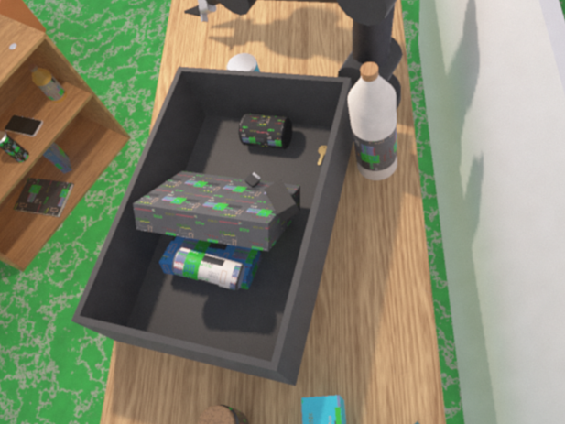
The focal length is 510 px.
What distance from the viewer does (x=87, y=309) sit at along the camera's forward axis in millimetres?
966

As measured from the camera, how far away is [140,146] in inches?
88.09

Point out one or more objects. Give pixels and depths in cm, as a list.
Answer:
- bottle (374,124): 95.0 cm
- box (213,211): 97.7 cm
- can (266,131): 116.8 cm

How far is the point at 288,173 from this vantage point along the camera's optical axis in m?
1.186

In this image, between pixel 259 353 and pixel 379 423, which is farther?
pixel 259 353

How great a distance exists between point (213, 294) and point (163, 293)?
0.379ft

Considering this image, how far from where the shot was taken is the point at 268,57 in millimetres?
1362

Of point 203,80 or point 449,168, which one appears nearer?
point 203,80

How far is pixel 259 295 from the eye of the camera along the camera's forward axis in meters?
1.070

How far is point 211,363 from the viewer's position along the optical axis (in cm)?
98.9

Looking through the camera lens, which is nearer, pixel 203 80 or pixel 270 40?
pixel 203 80

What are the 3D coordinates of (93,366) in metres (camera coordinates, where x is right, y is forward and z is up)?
(-0.672, 1.833, -0.551)

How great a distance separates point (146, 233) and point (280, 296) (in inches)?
12.86

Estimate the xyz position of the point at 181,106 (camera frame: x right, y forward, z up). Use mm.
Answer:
(-233, 1192, 244)

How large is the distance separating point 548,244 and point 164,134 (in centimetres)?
80.7

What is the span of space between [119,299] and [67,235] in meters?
1.183

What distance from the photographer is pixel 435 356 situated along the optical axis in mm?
950

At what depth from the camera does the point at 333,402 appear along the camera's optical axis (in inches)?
34.49
